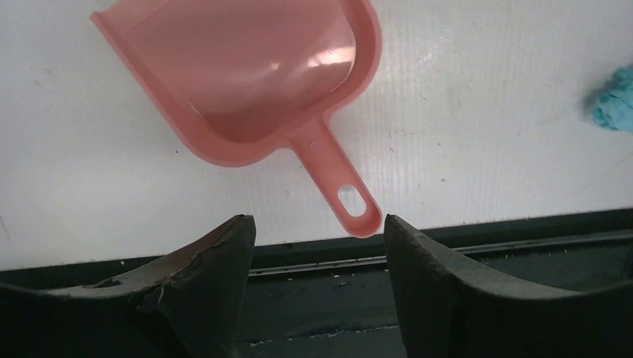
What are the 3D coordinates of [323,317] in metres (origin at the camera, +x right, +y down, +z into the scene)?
(0.002, 0.122, 0.292)

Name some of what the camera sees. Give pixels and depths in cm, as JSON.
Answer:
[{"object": "pink dustpan", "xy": [246, 74], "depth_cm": 21.3}]

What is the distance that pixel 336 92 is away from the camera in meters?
0.209

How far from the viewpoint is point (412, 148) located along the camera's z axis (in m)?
0.238

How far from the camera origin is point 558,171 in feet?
0.824

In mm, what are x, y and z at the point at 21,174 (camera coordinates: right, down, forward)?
(-215, -5, 229)

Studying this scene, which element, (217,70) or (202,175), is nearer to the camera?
(217,70)

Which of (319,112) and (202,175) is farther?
(202,175)

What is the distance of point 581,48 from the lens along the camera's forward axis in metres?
0.219

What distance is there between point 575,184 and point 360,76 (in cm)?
20.0

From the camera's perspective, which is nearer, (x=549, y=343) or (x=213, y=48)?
(x=549, y=343)

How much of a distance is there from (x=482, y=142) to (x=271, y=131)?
0.508ft

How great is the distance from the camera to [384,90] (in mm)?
222

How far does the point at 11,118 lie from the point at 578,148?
0.407m

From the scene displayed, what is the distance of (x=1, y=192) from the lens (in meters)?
0.233

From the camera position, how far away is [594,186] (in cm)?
25.8

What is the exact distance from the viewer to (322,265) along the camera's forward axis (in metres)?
0.276

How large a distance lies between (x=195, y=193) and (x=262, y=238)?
62mm
